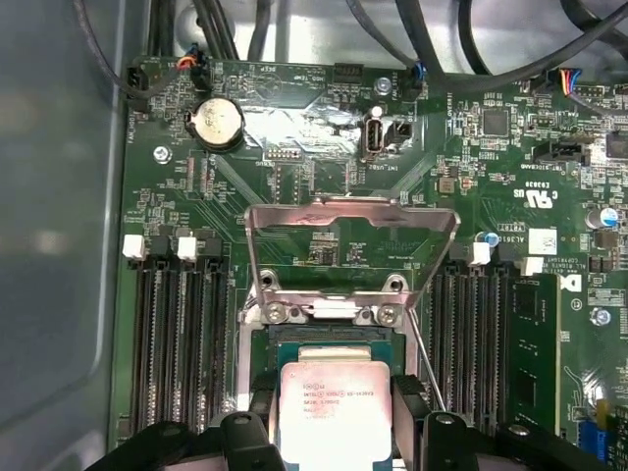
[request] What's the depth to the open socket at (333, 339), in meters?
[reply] approx. 0.155 m
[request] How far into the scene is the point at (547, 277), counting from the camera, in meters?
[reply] approx. 0.144 m
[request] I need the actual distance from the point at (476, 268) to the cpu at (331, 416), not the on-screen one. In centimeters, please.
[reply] approx. 8.3 cm
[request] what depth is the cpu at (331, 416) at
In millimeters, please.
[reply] approx. 145 mm
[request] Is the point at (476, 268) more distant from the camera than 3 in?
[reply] yes
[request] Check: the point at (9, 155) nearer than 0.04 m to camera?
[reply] no
